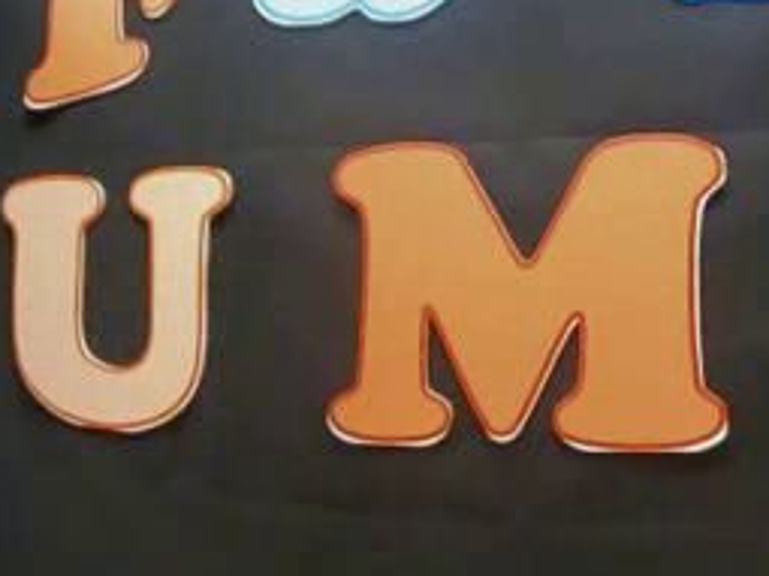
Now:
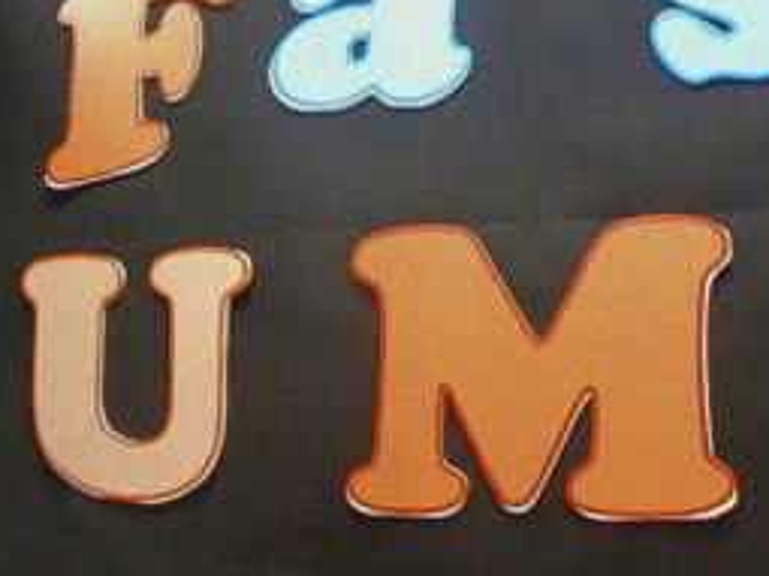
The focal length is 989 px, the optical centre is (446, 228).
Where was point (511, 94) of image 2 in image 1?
[498, 9]
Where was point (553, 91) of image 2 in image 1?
[542, 7]
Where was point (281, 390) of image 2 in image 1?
[263, 315]
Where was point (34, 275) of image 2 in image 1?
[13, 198]
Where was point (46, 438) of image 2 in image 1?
[27, 365]
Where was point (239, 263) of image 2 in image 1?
[220, 183]
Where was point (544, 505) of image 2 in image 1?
[529, 434]
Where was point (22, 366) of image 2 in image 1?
[1, 291]
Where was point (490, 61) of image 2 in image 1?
out of view
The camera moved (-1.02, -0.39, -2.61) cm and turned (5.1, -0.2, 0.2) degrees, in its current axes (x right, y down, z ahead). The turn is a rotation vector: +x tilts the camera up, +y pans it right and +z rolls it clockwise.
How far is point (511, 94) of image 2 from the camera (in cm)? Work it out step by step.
Match in image 1: (498, 9)
Lens distortion: too large to triangulate
Depth by eye ≈ 93.6 cm
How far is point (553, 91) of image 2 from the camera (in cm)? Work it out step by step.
Match in image 1: (542, 7)
Lens distortion: too large to triangulate
Depth by eye ≈ 92.7 cm
